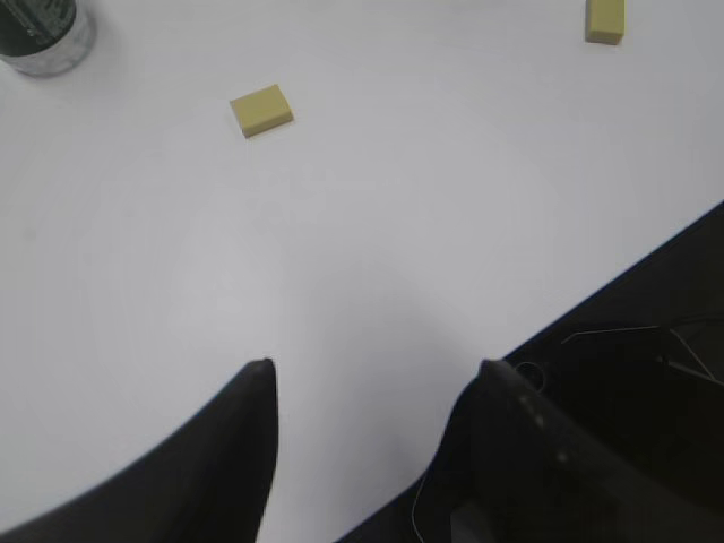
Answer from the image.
Tell me how much more distant point <302, 386> is than point <501, 397>. Report lengths in inches.
Answer: ~7.9 in
How far is point <433, 242> away from point <645, 517>? Report lengths in inches.
Answer: ~10.2 in
Guess how far point <361, 119> is from the lens. Report lengths in inches.
Answer: ~13.6 in
